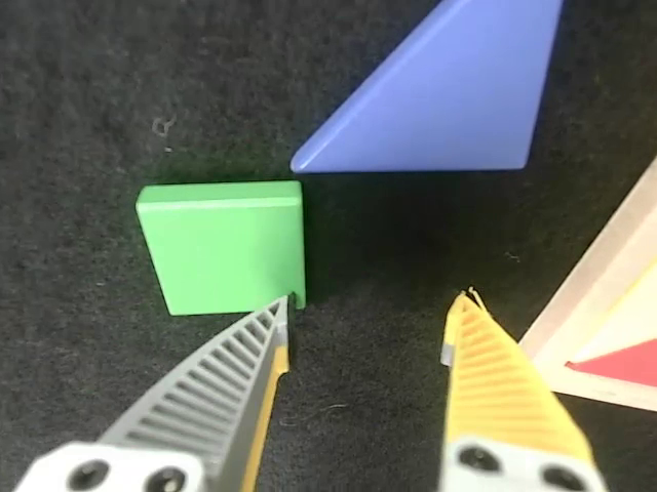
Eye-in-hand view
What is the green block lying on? It is lying on a dark, fuzzy, felt-like surface.
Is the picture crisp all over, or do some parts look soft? It looks a little soft overall, with the nearest parts of the gripper at the bottom edge blurry.
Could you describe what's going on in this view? Two pointed gripper fingers, one grey and one yellow, reach in from the bottom over a dark fabric-like surface. A green block sits by the tip of the grey finger, with a blue triangular piece above and to the right of it. At the right edge, part of a pale wooden-looking frame with red and yellow areas inside can be seen.
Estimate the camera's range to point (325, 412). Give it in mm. 155
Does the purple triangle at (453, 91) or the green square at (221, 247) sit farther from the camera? green square
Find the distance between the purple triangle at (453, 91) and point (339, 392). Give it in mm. 100
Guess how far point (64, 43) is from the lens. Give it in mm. 90
